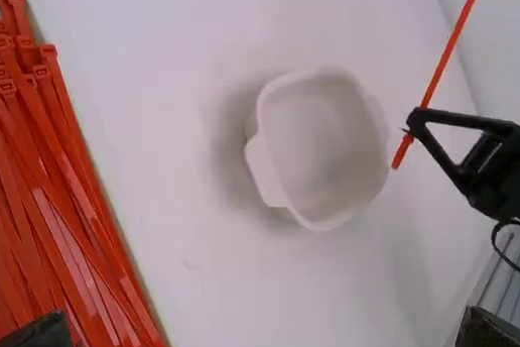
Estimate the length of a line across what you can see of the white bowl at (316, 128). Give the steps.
Physical size ≈ 15.1 cm
Edge pixels: (293, 72), (343, 222)
Size in the image = √((343 − 293)² + (222 − 72)²) = 158 px
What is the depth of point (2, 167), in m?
0.214
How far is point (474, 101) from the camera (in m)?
0.883
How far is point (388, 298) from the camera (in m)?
0.475
